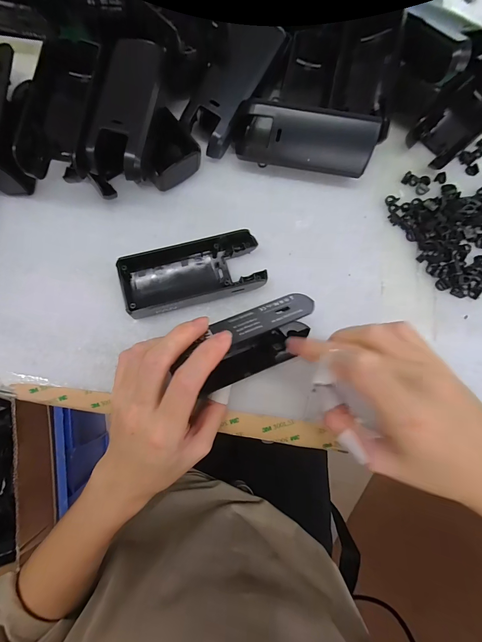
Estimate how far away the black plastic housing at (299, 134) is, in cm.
24.3
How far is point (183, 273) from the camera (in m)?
0.216
